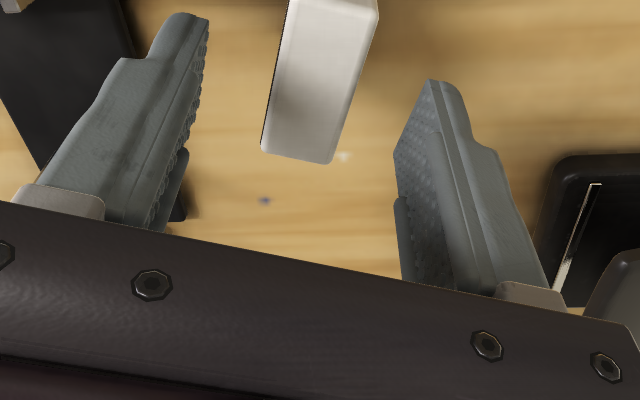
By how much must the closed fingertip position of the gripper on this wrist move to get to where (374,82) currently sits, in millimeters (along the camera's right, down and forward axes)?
(29, -24, 95)

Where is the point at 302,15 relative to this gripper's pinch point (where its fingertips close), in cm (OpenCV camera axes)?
(-0.2, -1.8, -1.2)

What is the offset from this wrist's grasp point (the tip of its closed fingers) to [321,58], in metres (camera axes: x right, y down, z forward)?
(0.003, -0.009, -0.004)

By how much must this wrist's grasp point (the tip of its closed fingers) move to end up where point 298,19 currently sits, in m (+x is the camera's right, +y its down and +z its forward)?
(-0.003, -0.017, -0.011)

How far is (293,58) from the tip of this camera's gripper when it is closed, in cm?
1.0

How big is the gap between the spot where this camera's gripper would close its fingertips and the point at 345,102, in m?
0.012

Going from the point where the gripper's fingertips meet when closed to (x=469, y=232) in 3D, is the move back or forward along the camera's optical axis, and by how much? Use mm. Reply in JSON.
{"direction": "back", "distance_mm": 50}

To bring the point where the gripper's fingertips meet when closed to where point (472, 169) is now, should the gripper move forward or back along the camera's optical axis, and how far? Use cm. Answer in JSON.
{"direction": "back", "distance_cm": 3.5}

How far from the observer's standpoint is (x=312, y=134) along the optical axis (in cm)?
16.4

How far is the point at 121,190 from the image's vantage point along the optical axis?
8.4 cm

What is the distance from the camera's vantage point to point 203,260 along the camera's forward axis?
2.58 inches

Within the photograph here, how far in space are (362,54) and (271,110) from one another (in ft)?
0.108

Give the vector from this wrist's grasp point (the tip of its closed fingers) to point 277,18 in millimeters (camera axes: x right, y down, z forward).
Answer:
(-16, -48, 76)

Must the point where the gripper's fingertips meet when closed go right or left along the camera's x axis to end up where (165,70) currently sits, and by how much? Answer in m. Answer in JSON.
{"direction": "left", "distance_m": 0.030}

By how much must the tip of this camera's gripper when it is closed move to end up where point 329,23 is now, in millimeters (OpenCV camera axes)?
(6, -16, -11)

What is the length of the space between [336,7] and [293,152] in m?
0.049

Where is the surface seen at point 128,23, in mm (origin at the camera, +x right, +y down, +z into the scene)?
(-85, -78, 230)

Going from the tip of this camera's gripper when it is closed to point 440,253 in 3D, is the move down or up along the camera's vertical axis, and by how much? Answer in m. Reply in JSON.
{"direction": "down", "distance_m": 0.043}

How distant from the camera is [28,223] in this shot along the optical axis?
0.205 ft

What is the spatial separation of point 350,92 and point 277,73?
0.022 m
